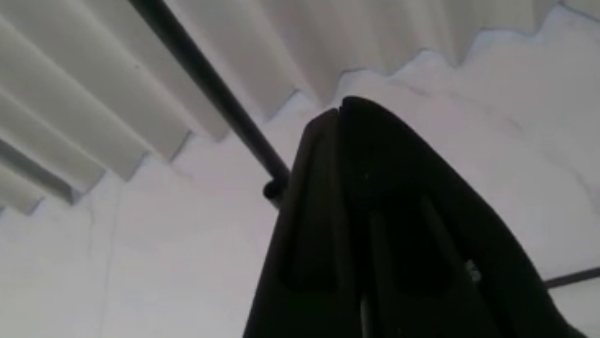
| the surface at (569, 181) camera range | 122 cm |
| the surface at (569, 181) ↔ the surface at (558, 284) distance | 25 cm |
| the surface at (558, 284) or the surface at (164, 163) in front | The surface at (558, 284) |
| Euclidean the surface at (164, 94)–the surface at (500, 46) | 95 cm |
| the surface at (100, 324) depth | 150 cm |
